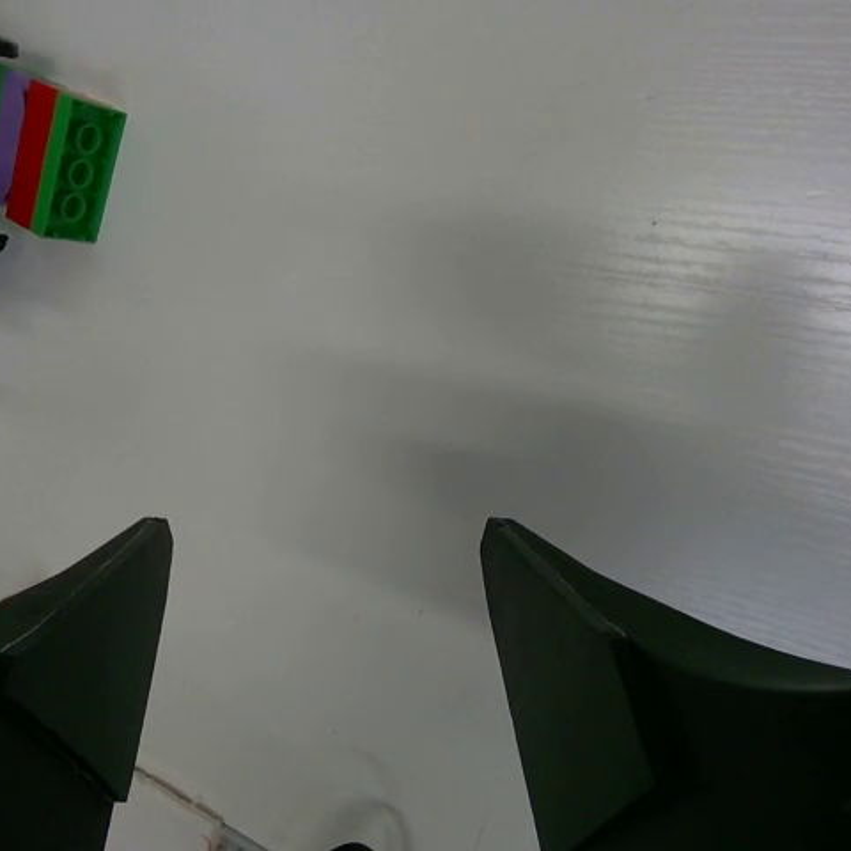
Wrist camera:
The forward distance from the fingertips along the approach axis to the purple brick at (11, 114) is 238 mm.
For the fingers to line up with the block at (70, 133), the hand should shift 114 mm to the left.
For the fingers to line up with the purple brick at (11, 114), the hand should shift 144 mm to the left.
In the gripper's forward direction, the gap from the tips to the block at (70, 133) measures 222 mm.
